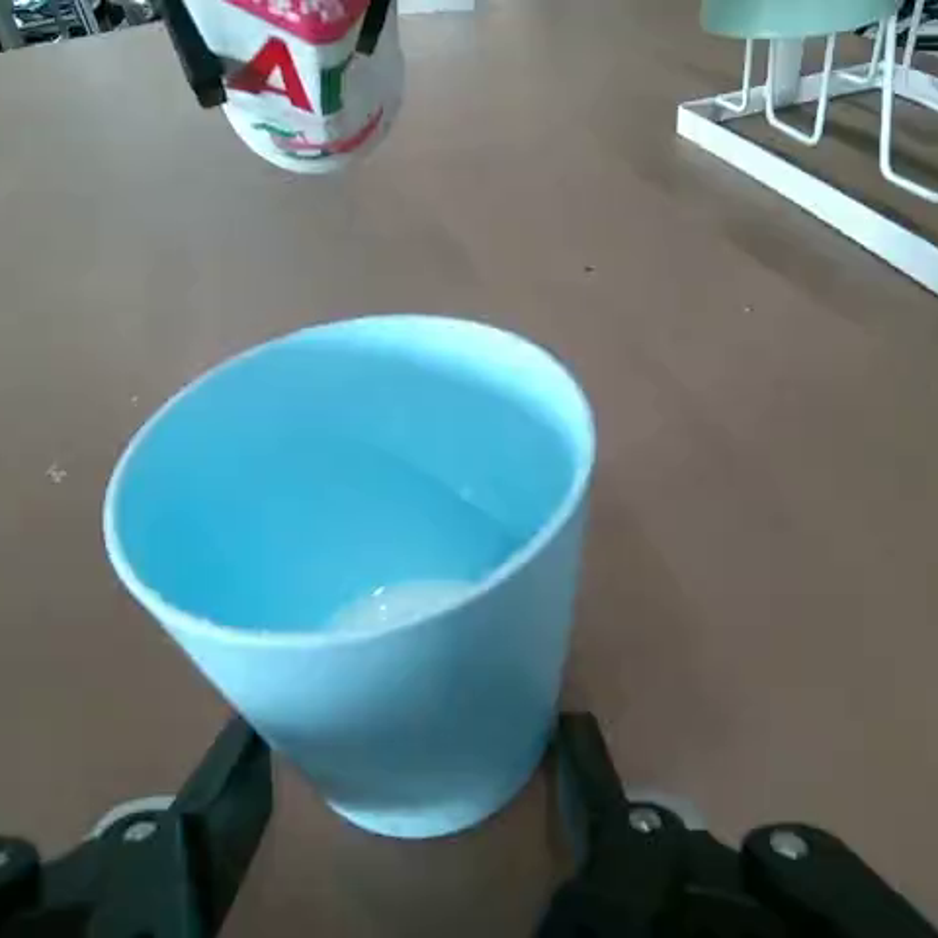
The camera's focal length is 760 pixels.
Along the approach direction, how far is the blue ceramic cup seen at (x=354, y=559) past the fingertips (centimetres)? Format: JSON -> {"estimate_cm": 2.0}
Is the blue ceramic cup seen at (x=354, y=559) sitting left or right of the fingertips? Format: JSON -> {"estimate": "left"}
